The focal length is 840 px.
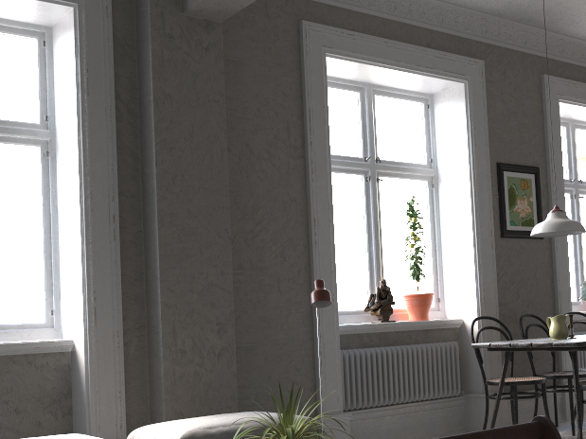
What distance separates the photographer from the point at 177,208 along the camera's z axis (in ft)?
16.1

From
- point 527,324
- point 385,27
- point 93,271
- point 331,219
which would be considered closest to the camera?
point 93,271

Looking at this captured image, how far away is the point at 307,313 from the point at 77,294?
1.50 meters

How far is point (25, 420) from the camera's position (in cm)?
470

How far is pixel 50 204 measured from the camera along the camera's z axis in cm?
511

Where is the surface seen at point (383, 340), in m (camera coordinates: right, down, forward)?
(0.67, 0.89, 6.14)

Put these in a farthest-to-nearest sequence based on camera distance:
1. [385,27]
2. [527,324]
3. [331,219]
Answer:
[527,324]
[385,27]
[331,219]

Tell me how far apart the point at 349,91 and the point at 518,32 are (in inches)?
64.3

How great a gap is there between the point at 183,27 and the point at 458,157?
258 centimetres

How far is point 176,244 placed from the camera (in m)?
4.88

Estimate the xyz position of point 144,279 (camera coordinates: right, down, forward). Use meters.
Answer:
(-0.86, 0.35, 4.95)

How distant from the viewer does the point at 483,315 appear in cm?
641

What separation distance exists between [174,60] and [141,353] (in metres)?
1.71

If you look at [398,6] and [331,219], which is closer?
[331,219]

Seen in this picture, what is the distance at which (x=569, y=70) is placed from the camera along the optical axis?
7.42 meters

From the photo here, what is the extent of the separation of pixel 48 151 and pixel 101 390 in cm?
147

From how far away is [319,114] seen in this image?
5773 mm

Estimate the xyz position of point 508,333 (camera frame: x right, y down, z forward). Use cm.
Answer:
(164, 87, 623)

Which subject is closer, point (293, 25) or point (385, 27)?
point (293, 25)

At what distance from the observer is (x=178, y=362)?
4780 millimetres

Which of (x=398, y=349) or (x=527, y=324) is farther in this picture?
(x=527, y=324)

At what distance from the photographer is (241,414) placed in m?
4.26

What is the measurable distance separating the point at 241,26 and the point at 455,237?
7.86 feet
